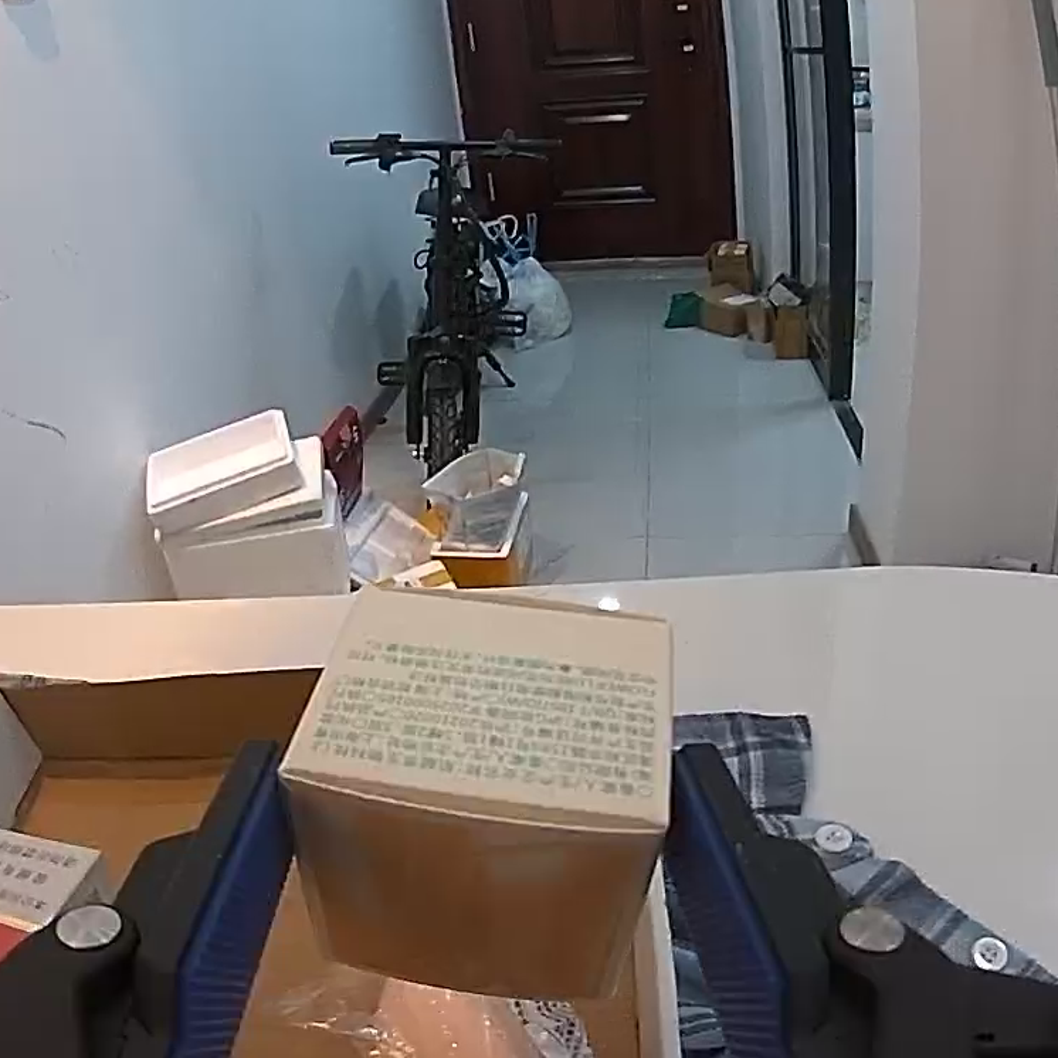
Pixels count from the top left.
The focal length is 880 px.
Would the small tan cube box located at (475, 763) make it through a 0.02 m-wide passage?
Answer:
no
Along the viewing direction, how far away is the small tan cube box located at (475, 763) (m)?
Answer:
0.105 m
